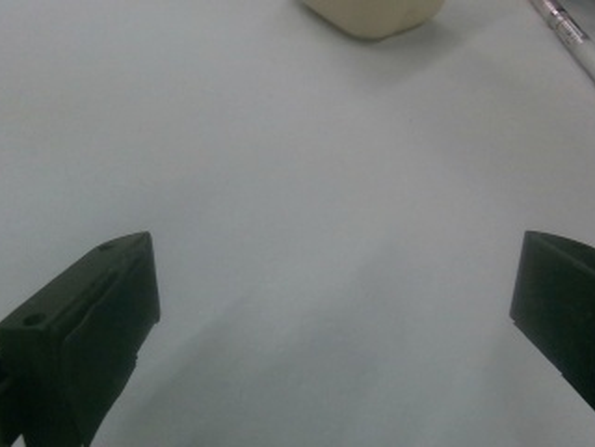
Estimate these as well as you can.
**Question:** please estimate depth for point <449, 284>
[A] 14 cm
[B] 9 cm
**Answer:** [A] 14 cm

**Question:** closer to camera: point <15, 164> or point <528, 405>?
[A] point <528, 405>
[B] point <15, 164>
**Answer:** [A] point <528, 405>

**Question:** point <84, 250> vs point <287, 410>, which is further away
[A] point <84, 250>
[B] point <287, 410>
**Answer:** [A] point <84, 250>

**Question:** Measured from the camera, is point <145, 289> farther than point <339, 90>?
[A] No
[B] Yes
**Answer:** [A] No

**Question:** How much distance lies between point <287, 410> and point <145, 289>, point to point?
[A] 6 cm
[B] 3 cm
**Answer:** [A] 6 cm

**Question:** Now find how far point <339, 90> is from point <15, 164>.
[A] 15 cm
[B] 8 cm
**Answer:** [A] 15 cm

